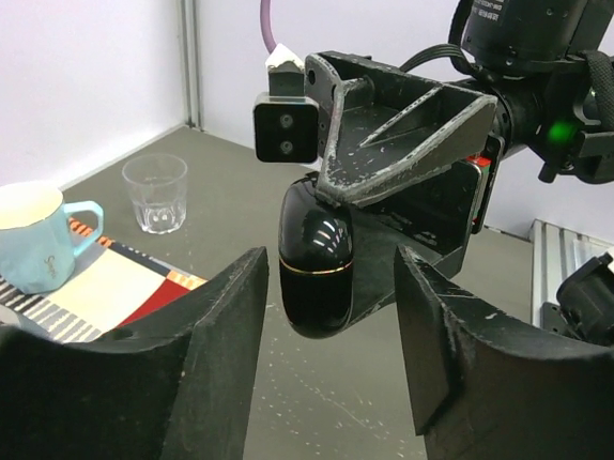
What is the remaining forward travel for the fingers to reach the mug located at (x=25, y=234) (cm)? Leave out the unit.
16.2
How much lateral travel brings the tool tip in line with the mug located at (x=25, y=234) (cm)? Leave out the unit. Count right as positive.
-30.8
